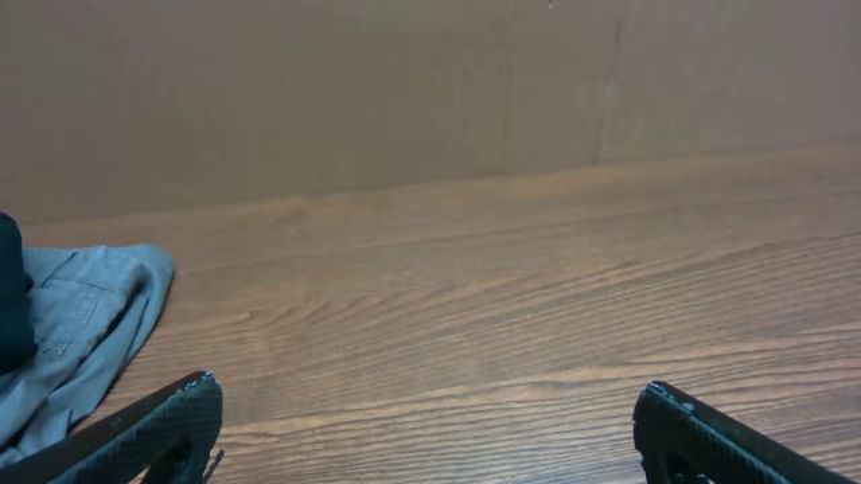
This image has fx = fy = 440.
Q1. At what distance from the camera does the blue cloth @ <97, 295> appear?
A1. 34.0cm

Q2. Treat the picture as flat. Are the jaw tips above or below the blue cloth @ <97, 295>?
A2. below

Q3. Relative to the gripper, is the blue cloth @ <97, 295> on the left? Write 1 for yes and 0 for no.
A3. 1

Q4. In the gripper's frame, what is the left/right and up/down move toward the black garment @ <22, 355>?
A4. 25.2cm to the left / 10.7cm down

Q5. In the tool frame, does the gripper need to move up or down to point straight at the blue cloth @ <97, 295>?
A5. down

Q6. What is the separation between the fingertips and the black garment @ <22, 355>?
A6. 30.6cm

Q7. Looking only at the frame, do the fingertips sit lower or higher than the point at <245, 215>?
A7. lower

